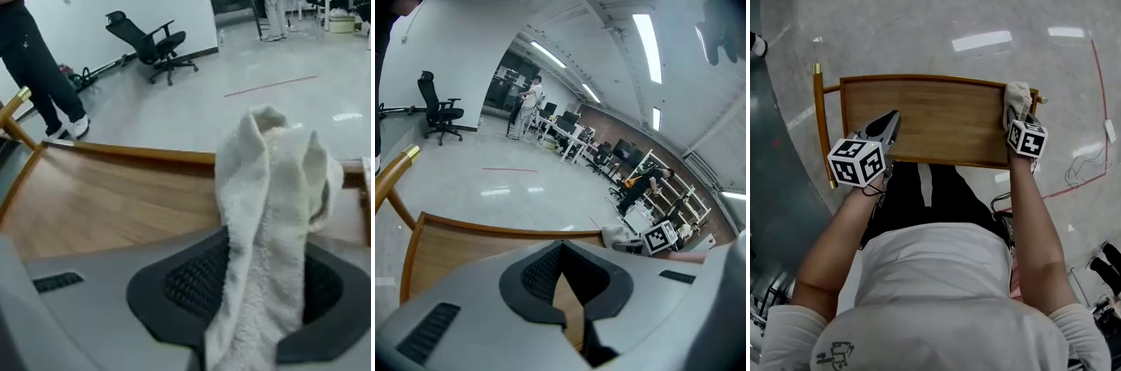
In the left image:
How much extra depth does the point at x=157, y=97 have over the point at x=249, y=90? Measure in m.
Approx. 0.58 m
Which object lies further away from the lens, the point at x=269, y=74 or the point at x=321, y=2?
The point at x=321, y=2
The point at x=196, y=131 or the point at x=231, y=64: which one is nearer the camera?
The point at x=196, y=131
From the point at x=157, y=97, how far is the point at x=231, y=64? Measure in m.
Approx. 0.96 m
